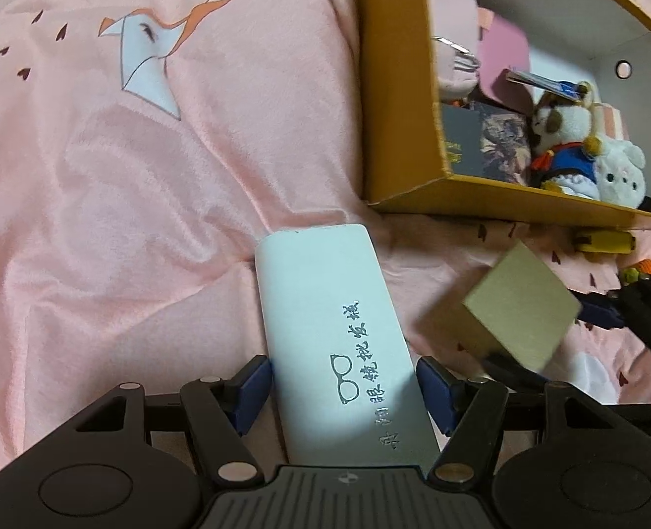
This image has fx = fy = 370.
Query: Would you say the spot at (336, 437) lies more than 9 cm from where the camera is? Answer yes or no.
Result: Yes
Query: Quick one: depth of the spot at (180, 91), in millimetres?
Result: It's about 202 mm away.
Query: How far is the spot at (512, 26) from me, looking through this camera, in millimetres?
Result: 258 mm from the camera.
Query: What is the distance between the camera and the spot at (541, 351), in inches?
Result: Roughly 6.3 in from the viewpoint.
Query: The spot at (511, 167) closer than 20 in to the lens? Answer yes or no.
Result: Yes
